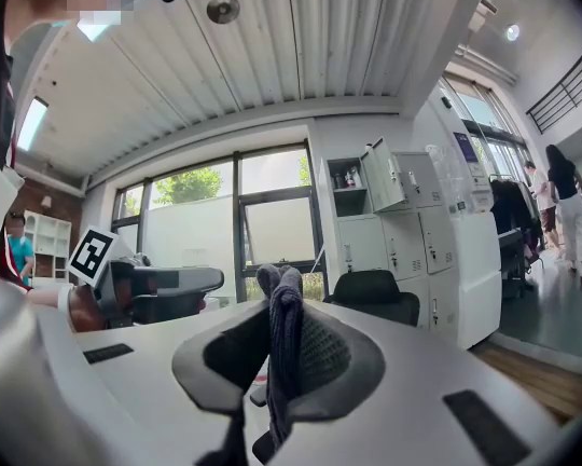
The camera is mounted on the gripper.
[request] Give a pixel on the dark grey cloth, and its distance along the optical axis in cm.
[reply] (280, 352), 8.7 cm
